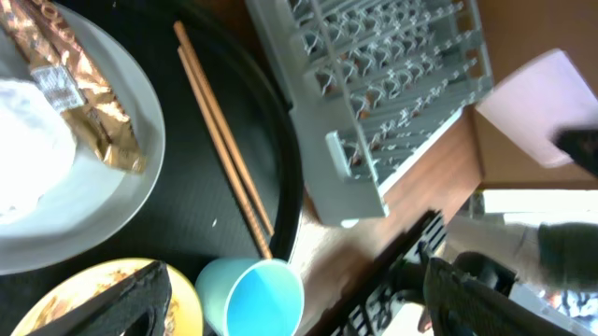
The fingertips will meet the wrapper after a gripper-frame move of 165 mm left, 31 mm up and 154 mm forward.
The fingertips will meet the small yellow bowl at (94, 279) after a gripper-frame move of 147 mm left, 94 mm down and 88 mm forward.
The fingertips will meet the cup at (249, 288) after a gripper-frame move of 47 mm left, 160 mm down and 140 mm forward.
The side offset from the fingertips to the white tissue at (38, 144) works out to 175 mm left.
To be level with the white tissue at (38, 144), the gripper must still advance 117 mm.
The lateral offset of the plate at (94, 201) from the gripper fingertips is 163 mm left.
The fingertips would come level with the plate at (94, 201) after a forward move of 134 mm.
